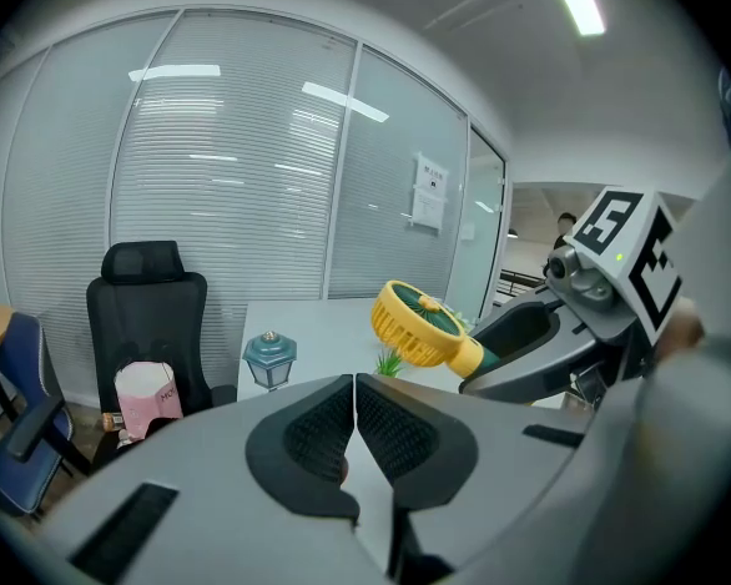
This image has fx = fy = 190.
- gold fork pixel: Gold fork not found
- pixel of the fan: <424, 329>
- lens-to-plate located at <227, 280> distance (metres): No plate visible
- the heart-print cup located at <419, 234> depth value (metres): No heart-print cup in this image
